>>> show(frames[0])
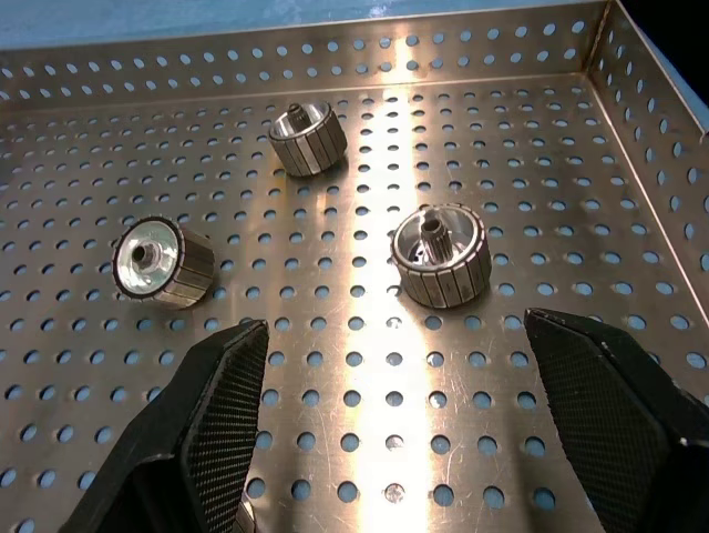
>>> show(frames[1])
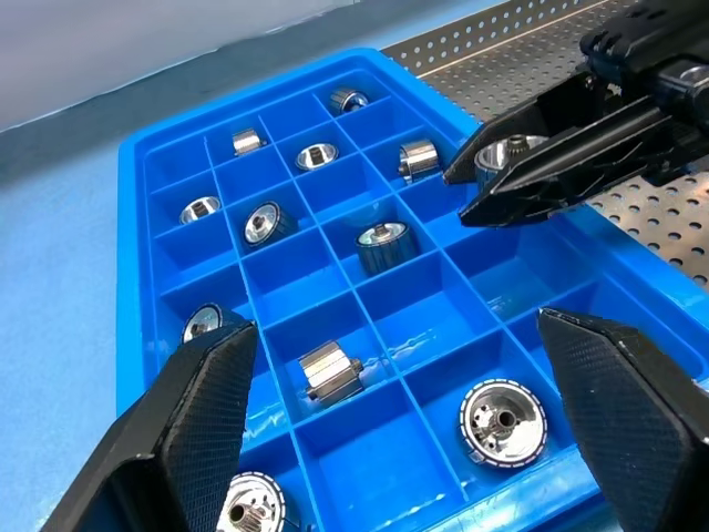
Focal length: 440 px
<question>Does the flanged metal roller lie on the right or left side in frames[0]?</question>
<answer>left</answer>
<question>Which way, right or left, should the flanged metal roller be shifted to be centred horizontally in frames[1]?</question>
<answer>left</answer>
